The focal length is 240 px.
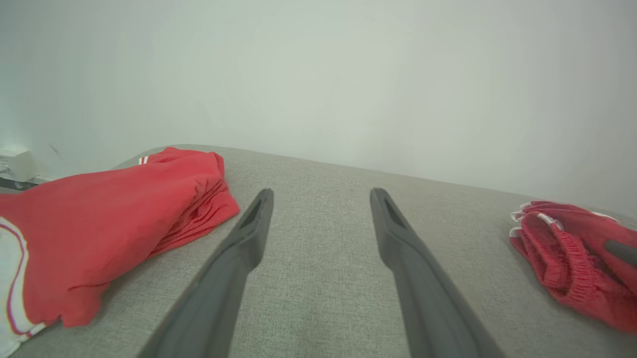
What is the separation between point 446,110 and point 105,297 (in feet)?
2.066

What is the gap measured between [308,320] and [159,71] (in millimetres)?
607

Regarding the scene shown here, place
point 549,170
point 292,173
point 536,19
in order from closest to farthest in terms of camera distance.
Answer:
point 292,173 < point 536,19 < point 549,170

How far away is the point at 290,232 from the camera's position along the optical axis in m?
0.255

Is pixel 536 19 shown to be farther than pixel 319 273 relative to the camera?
Yes

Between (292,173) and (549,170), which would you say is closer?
(292,173)

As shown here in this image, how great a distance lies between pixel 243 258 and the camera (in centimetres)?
7.8

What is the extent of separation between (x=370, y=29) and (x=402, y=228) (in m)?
0.513

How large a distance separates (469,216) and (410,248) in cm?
32.2

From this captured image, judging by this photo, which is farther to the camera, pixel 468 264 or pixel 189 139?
pixel 189 139

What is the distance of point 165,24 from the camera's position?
1.627ft

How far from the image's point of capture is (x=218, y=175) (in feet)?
0.867

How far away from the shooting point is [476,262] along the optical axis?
25.3cm

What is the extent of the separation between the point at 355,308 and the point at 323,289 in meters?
0.030

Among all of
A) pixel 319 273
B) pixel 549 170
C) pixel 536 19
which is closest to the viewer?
pixel 319 273

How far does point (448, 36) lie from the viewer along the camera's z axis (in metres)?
0.478

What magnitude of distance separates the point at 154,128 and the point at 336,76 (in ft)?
1.527

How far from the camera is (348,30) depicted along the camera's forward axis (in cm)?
48.4

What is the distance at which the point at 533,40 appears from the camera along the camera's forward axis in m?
0.470

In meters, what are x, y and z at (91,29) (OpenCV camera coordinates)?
(-0.499, -0.321, 0.505)

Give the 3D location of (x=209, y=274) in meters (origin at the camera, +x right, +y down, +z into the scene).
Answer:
(-0.030, 0.028, 0.066)

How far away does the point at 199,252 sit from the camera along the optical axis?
0.221 metres

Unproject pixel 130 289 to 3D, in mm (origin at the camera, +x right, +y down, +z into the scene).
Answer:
(-146, 92, 184)
